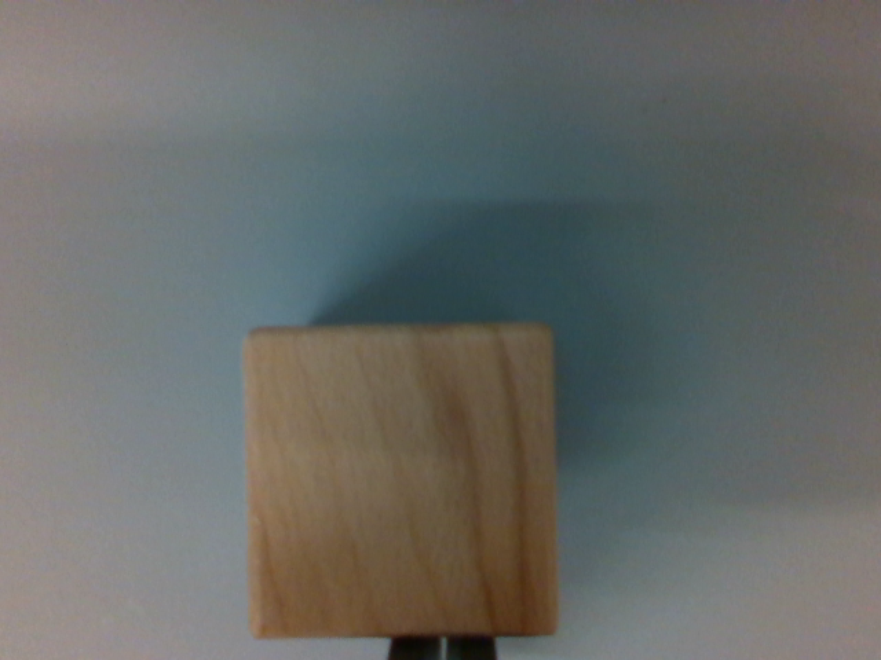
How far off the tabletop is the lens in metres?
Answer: around 0.161 m
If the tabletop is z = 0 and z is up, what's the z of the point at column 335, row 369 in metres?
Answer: around 0.044 m
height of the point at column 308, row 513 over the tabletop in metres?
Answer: around 0.044 m
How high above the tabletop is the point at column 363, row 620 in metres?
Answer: around 0.044 m
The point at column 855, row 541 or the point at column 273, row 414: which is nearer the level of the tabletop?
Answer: the point at column 855, row 541
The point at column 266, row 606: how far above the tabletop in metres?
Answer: around 0.044 m
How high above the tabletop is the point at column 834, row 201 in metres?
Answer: around 0.000 m
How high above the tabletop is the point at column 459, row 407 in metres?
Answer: around 0.045 m
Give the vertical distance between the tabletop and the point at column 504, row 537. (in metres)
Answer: around 0.045 m
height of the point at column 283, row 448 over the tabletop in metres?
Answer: around 0.044 m
